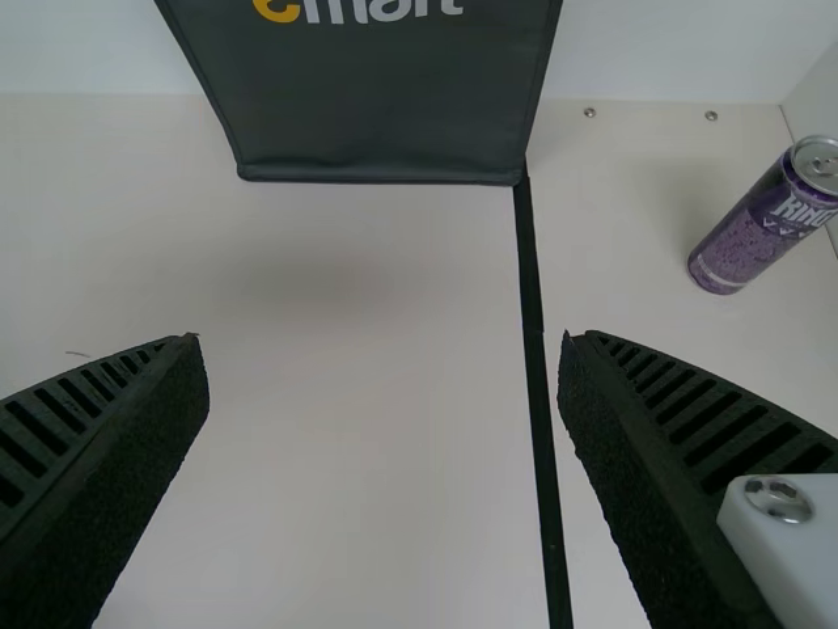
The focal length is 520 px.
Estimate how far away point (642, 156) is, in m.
0.56
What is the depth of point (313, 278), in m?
0.49
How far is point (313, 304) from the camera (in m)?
0.48
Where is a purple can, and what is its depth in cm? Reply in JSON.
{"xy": [792, 199], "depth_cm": 36.9}
